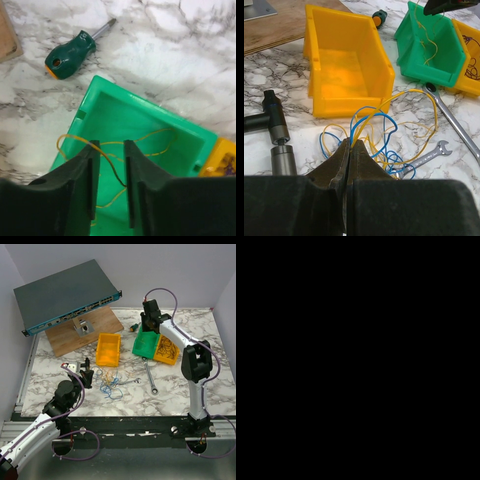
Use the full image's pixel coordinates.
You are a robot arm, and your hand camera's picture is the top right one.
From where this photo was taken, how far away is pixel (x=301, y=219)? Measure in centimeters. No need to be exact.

3 cm.

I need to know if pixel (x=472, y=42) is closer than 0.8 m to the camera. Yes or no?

Yes.

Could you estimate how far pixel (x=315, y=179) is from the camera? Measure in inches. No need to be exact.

3 in.

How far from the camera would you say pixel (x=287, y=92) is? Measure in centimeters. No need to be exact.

30 cm.

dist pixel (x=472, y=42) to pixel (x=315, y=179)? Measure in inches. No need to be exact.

23 in.

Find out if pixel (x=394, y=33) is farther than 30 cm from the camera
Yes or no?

Yes.

